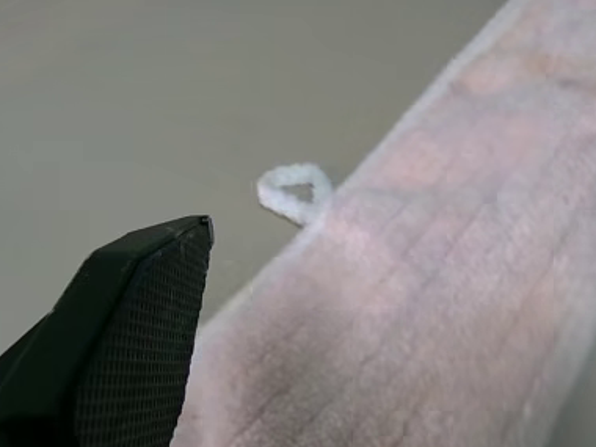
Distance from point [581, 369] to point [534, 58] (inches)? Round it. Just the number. 6
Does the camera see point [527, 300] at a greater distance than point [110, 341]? yep
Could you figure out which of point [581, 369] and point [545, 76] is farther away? point [545, 76]
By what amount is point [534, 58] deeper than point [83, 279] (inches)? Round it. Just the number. 8
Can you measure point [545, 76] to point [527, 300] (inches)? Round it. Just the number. 5
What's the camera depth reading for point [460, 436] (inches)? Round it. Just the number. 6
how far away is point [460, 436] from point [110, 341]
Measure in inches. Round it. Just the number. 5
